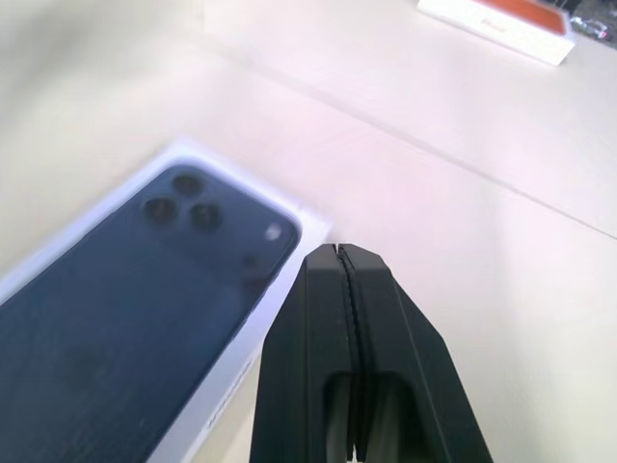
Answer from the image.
> how far is the point at [409, 309] from the point at [194, 233] in real life
12.4 centimeters
> i need the depth for the point at [350, 301]
7.1 centimeters
> Say how far the point at [231, 56] is from the point at [520, 313].
26.1 centimeters
> Give me the range from the camera to the point at [231, 56].
28.8 centimeters
> Range to the point at [399, 323]?
6.6 centimeters
